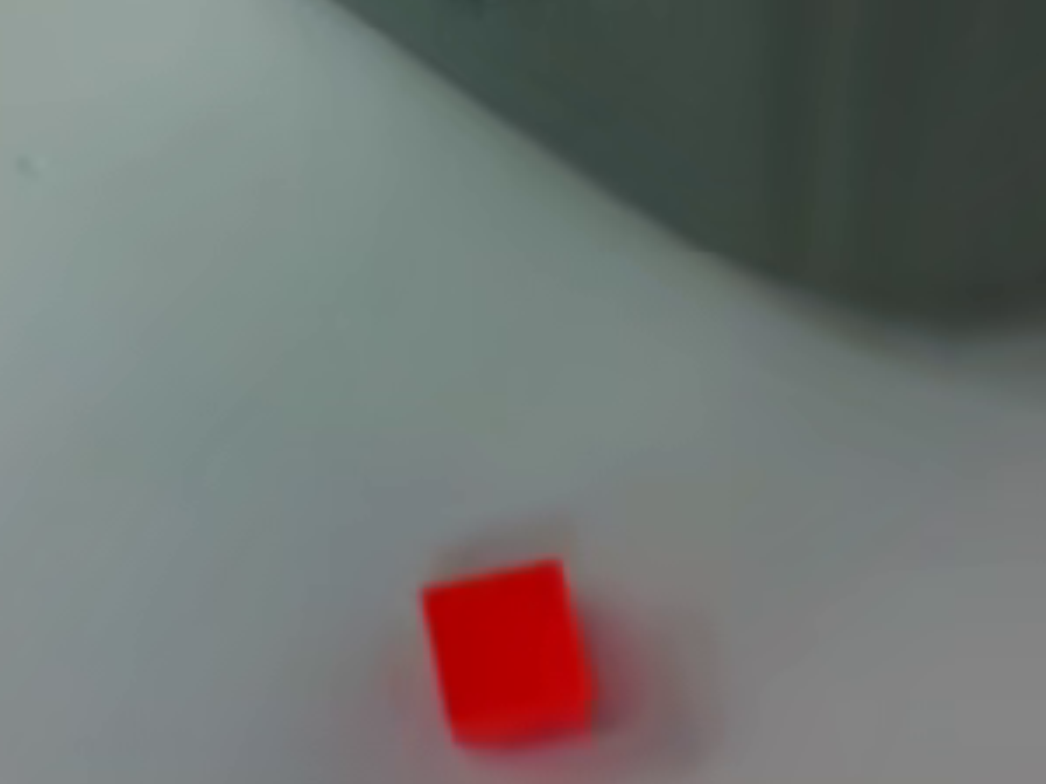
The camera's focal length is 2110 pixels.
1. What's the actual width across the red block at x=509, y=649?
0.017 m
